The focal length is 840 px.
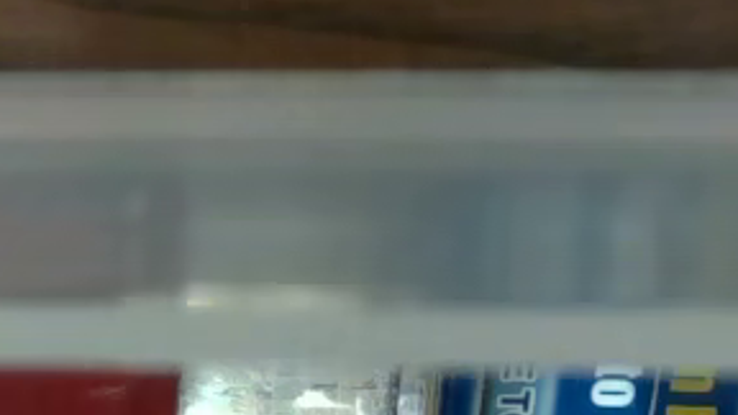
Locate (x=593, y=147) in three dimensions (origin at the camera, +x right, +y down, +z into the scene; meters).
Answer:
(0.031, -0.008, 0.126)

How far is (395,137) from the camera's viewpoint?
4.87 inches

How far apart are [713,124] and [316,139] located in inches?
2.17

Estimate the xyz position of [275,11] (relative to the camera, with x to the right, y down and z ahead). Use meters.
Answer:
(-0.013, -0.026, 0.113)

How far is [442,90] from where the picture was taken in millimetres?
123

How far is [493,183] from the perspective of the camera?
12.5 centimetres

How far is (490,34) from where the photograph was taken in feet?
0.387

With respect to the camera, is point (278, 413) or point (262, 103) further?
point (262, 103)

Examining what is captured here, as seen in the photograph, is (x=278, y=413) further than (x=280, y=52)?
No

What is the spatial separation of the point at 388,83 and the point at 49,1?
47 millimetres

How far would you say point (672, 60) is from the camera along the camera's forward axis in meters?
0.122

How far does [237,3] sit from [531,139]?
0.150ft

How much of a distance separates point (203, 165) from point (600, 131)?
5.7 cm

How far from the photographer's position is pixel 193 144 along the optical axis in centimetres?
12.1

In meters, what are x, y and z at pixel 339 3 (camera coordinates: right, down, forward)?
(-0.005, -0.027, 0.114)

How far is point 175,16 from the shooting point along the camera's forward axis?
0.111 metres

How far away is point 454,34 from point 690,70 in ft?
0.106

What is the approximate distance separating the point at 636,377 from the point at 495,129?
42 mm

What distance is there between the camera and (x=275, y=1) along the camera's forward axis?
0.113m

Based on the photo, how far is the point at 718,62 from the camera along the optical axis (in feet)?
0.405
